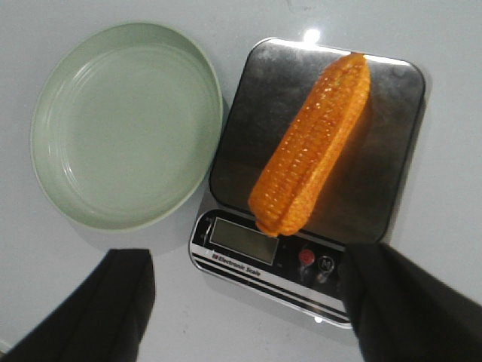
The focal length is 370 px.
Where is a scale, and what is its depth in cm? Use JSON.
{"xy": [294, 269], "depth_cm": 28.1}
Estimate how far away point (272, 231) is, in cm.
24.6
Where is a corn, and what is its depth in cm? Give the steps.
Position in the image: (288, 186)
Edges: (265, 234), (355, 53)
Apparent span = sqrt((355 - 265)^2 + (234 - 53)^2) = 202 px
Actual span: about 13.5 cm
Depth = focal length * actual span / apparent span = 370 * 13.5 / 202 = 24.7 cm
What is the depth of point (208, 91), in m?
0.34
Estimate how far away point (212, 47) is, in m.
0.36
